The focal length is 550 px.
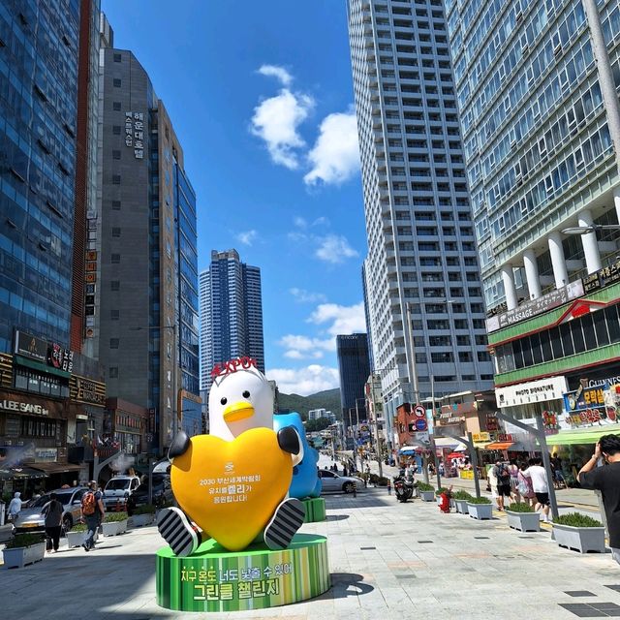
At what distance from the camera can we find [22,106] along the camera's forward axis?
40125mm

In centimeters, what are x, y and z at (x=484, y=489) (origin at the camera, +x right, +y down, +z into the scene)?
(943, 969, 2962)

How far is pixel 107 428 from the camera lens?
53719 millimetres

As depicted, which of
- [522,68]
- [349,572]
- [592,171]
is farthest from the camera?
[522,68]

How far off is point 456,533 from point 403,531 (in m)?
1.72

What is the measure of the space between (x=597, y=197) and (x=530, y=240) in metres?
7.65

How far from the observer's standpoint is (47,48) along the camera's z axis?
4553cm

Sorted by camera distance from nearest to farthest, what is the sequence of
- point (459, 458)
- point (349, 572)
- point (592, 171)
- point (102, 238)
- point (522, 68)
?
point (349, 572)
point (592, 171)
point (522, 68)
point (459, 458)
point (102, 238)

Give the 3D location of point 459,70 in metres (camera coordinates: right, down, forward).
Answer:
(13.29, -21.29, 48.78)

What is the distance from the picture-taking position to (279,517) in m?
8.55

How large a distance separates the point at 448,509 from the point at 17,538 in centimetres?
1415

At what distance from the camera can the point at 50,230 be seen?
44.0 m

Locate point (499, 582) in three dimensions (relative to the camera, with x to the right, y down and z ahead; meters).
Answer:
(3.12, 4.49, 9.04)

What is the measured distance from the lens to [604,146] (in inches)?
1150

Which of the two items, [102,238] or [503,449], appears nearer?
[503,449]

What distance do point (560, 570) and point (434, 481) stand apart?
1202 inches

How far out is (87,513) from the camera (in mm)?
16516

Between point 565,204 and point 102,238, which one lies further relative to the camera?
point 102,238

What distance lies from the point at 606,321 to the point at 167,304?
204ft

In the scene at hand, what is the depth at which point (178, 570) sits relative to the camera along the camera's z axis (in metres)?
8.33

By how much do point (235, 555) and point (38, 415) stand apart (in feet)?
117

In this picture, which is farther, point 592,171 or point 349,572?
point 592,171

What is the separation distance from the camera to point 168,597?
334 inches
